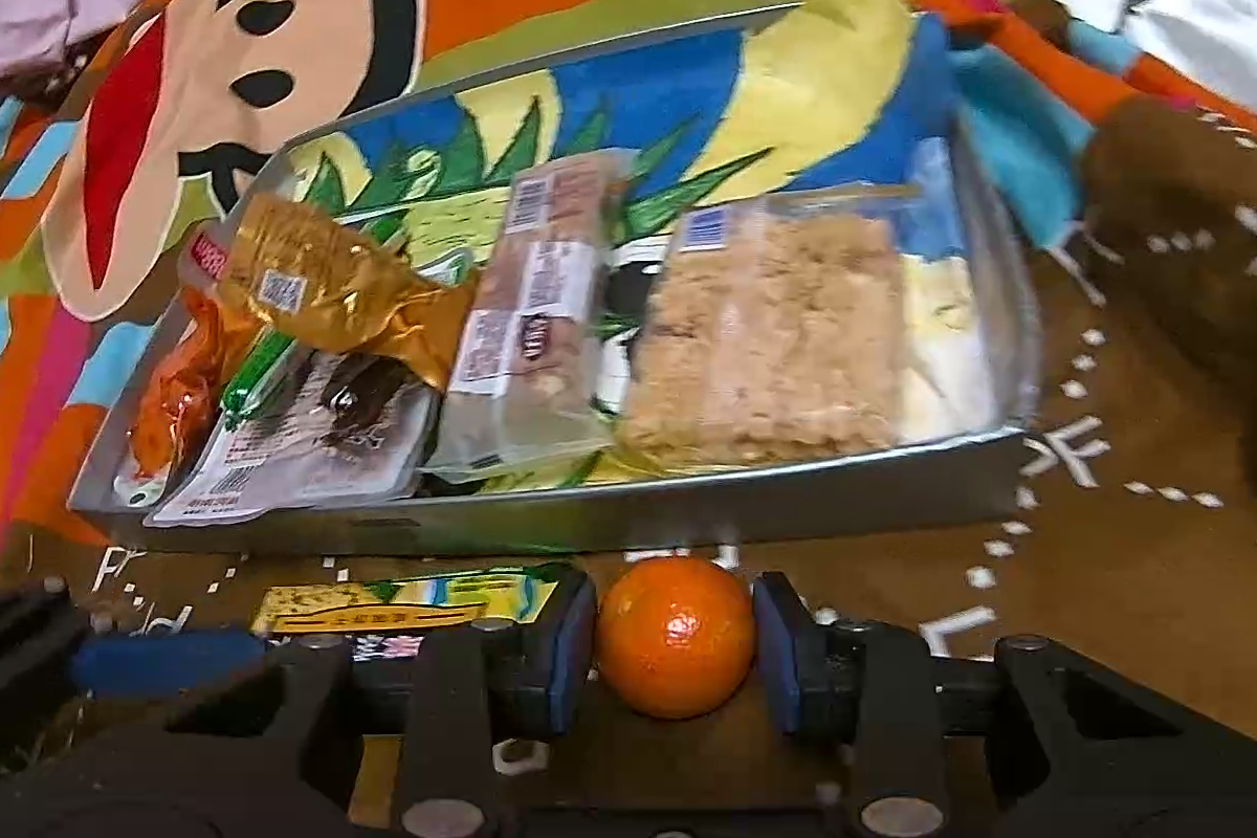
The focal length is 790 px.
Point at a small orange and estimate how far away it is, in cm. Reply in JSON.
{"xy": [676, 642], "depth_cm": 12.6}
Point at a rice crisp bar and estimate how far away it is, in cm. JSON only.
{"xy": [770, 353], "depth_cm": 21.4}
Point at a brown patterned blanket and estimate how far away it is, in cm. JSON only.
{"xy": [1240, 416], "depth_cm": 15.5}
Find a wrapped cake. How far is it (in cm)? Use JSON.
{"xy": [529, 310], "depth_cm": 23.7}
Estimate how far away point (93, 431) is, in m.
0.30
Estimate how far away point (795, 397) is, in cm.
20.1
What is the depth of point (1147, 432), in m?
0.18
